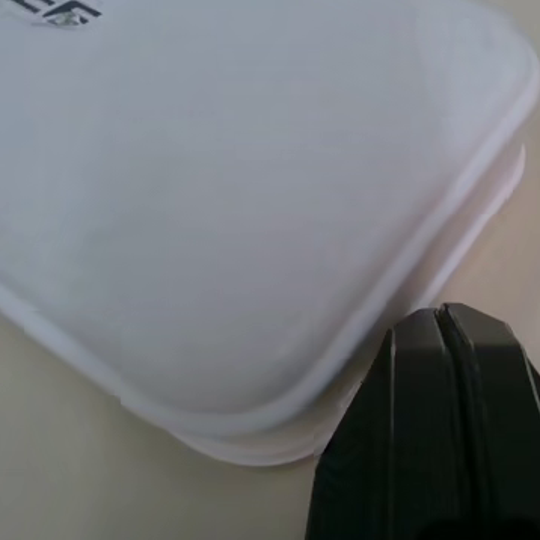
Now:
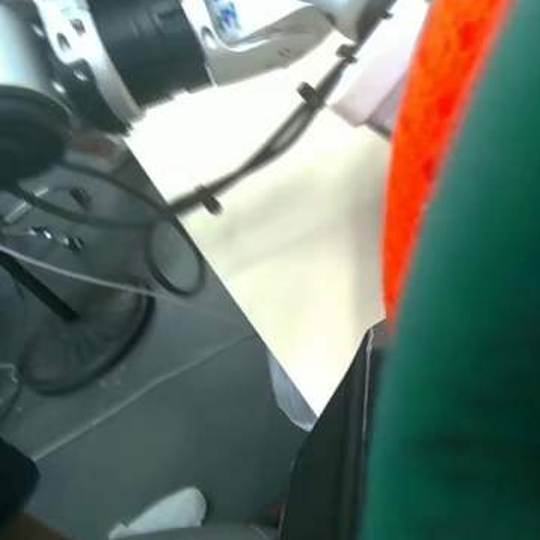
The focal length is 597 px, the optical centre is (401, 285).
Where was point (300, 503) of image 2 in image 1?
on the gripper
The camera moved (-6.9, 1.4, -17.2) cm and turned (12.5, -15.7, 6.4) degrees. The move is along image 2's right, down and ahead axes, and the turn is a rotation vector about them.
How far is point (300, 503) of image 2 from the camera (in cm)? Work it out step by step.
Match in image 1: it moves with the camera, so can't triangulate
Depth ≈ 6.9 cm
